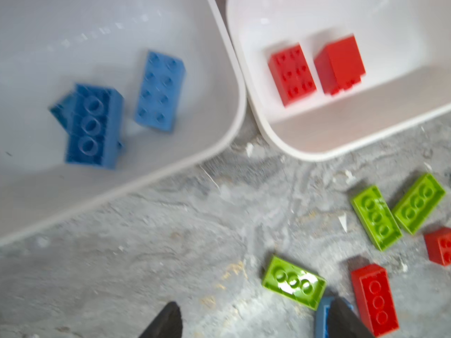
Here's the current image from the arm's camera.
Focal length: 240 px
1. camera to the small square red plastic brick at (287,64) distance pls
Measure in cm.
23.5 cm
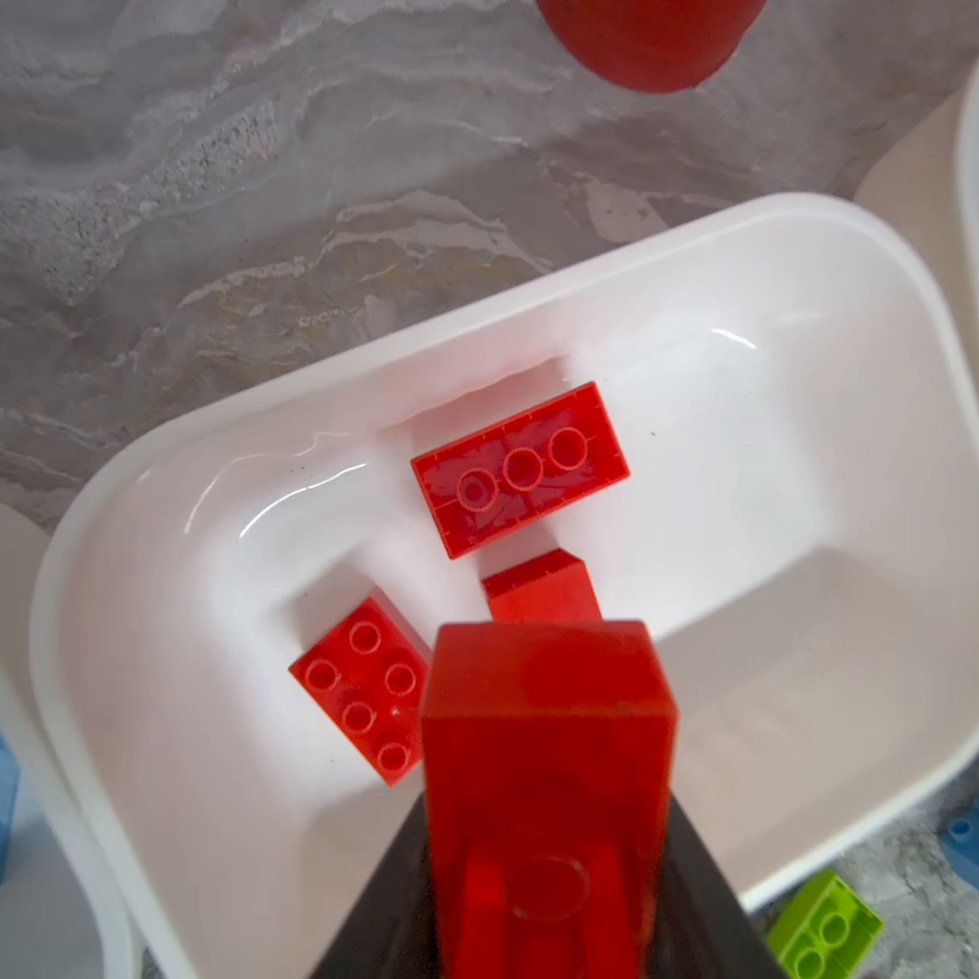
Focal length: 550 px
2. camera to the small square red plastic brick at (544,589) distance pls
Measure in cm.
16.5 cm
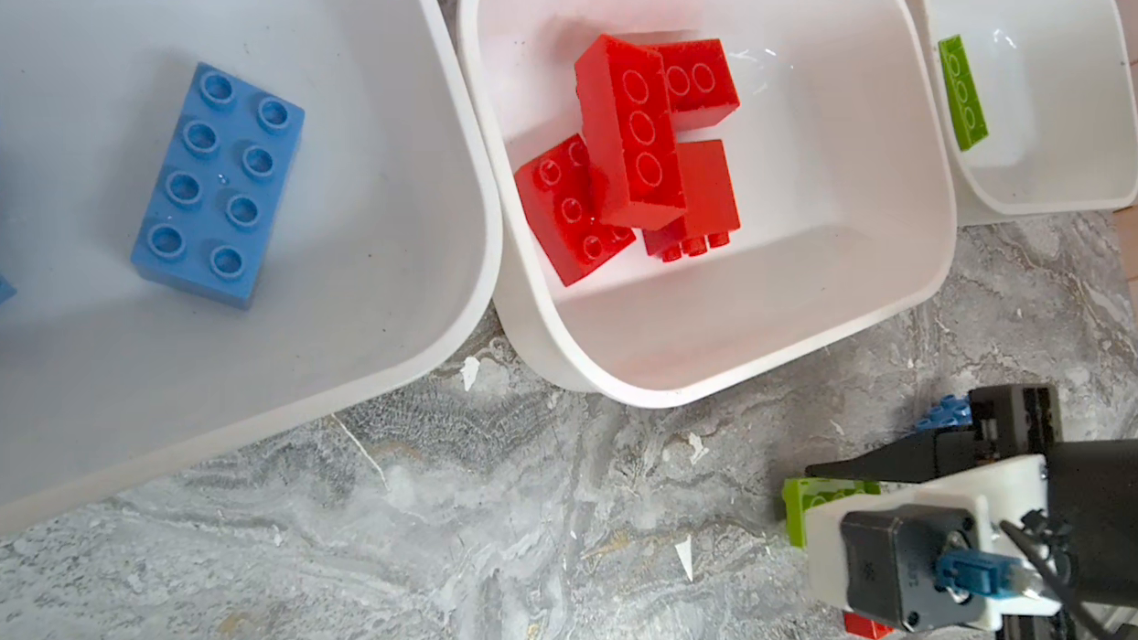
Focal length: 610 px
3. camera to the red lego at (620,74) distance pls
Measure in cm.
23.6 cm
